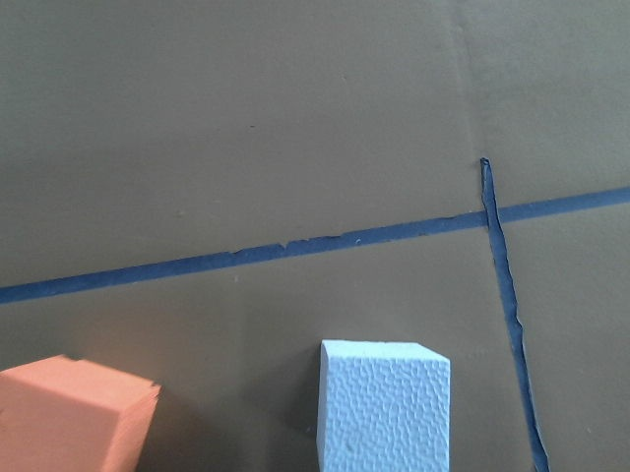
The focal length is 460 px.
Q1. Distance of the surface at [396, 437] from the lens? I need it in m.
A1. 0.208 metres

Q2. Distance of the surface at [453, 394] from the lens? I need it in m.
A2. 0.279 metres

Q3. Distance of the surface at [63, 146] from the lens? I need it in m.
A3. 0.284 metres

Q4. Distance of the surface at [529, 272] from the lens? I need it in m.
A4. 0.288 metres

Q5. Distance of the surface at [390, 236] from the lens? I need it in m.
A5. 0.285 metres

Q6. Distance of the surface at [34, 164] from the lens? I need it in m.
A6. 0.282 metres

